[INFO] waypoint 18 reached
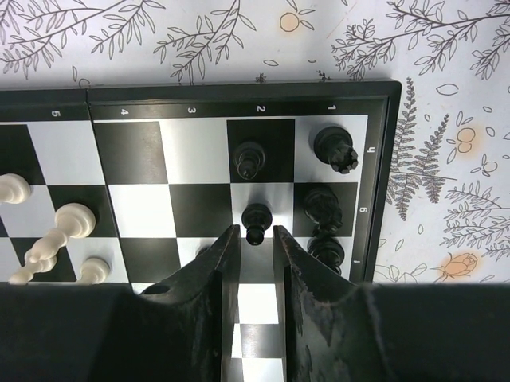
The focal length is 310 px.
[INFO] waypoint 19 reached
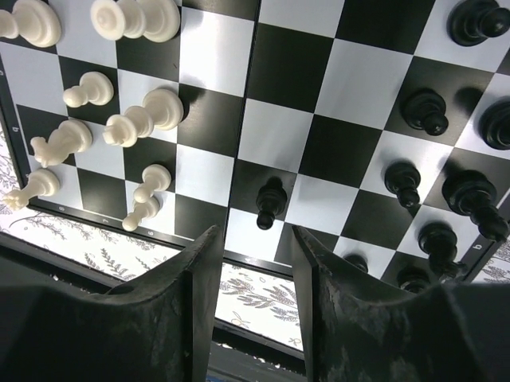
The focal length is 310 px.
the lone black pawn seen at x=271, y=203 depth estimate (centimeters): 16
